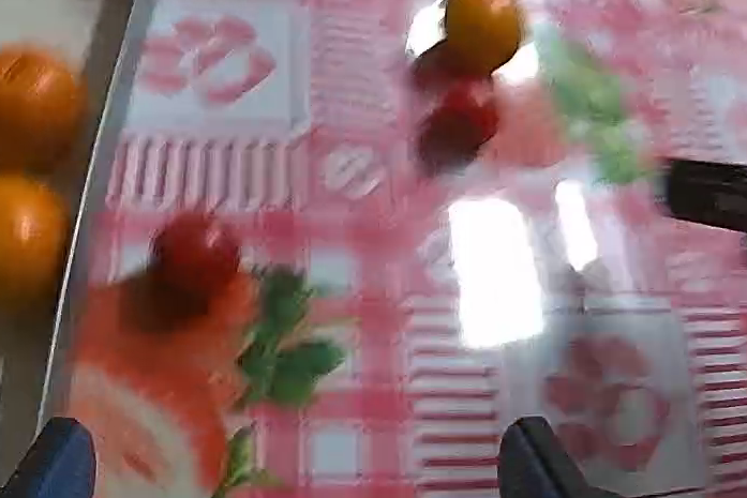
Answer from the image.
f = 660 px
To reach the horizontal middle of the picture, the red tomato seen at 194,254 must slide right.
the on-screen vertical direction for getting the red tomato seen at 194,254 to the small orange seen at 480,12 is up
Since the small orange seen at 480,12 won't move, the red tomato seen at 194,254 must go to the right in the image to meet it.
